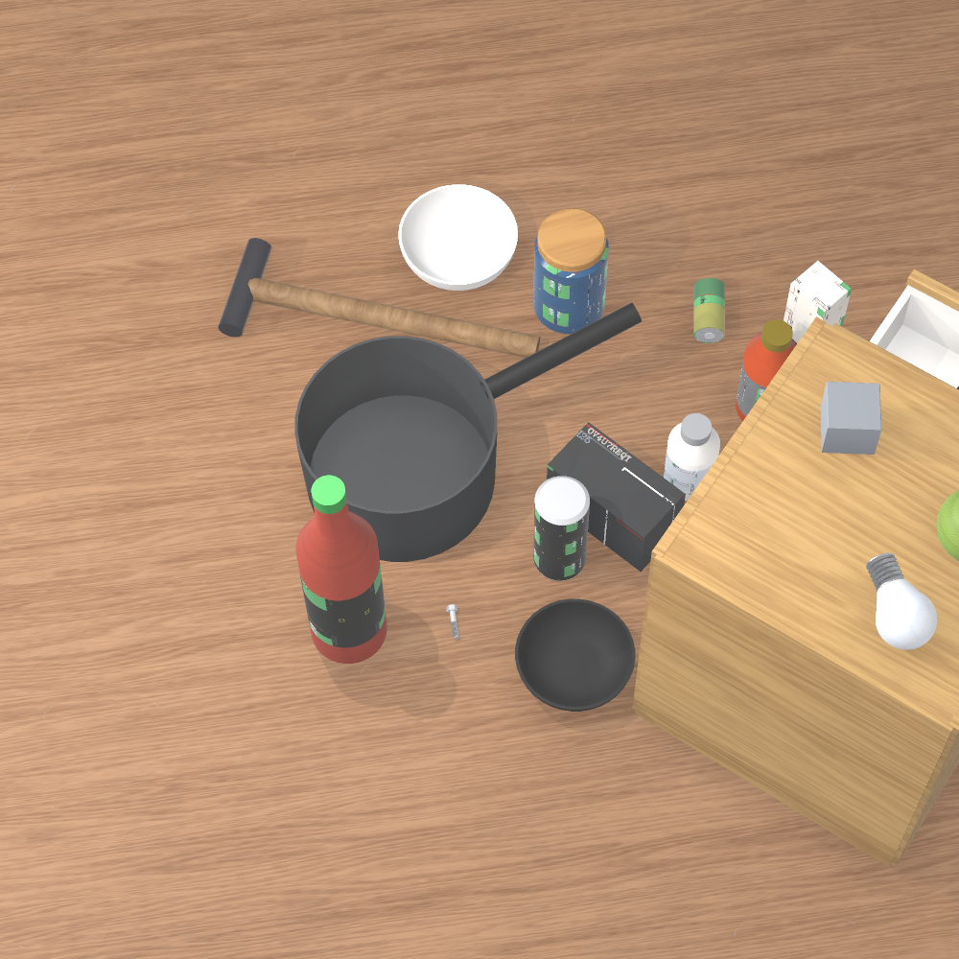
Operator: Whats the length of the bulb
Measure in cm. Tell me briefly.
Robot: Best guess, 8 cm.
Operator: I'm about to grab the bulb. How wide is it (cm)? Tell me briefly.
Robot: Close to 4 cm.
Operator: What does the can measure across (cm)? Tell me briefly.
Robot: The can: about 5 cm.
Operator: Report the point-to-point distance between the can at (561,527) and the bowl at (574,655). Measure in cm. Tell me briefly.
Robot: Around 15 cm, point to point.
